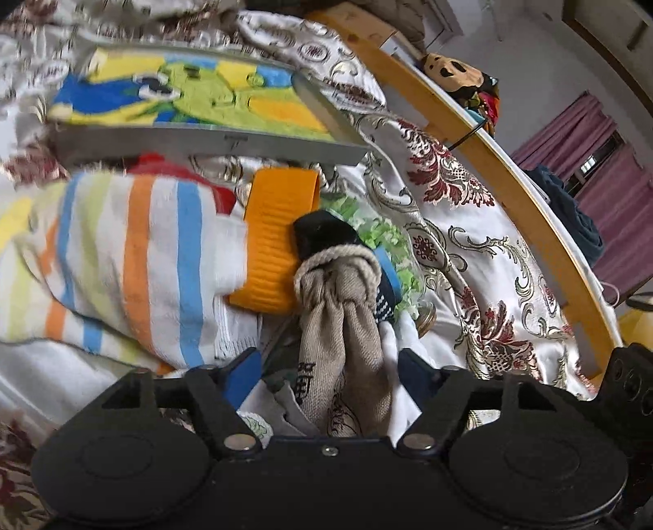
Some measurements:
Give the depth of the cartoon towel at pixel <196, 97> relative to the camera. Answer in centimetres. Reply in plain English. The camera is separated from the cartoon towel at pixel <196, 97> by 30 centimetres.
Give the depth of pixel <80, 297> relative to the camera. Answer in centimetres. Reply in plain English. The camera is separated from pixel <80, 297> by 11 centimetres.
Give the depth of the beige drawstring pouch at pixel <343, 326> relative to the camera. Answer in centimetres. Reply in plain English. The camera is separated from the beige drawstring pouch at pixel <343, 326> by 16 centimetres.
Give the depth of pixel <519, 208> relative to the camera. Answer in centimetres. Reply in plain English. The camera is separated from pixel <519, 208> by 48 centimetres.
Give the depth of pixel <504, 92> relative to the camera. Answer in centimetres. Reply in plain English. The camera is separated from pixel <504, 92> by 216 centimetres.
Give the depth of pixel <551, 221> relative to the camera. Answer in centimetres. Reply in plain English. The camera is separated from pixel <551, 221> by 46 centimetres.
